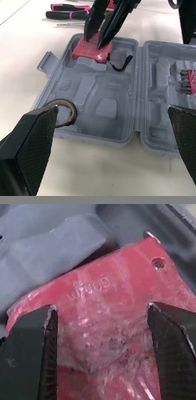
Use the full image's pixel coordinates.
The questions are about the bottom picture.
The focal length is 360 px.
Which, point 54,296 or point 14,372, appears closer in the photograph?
point 14,372

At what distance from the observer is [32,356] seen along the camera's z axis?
7.0 cm

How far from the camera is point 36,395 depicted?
0.205 ft

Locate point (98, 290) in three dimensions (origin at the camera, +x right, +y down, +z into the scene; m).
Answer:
(0.000, -0.003, 0.104)

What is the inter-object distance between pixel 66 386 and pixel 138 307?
30 mm

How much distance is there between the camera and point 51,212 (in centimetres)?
12.3

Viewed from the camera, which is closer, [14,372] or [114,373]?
[14,372]

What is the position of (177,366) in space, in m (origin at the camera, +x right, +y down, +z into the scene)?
(0.017, 0.014, 0.079)

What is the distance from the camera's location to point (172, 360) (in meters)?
0.084

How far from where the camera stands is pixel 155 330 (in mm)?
98

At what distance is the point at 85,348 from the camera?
100mm

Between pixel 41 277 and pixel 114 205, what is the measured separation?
0.036 meters

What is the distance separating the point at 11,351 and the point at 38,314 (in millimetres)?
19

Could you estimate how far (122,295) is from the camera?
104 millimetres

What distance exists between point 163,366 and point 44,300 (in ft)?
0.125

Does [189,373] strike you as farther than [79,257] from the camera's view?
No

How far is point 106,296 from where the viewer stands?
10.4 centimetres

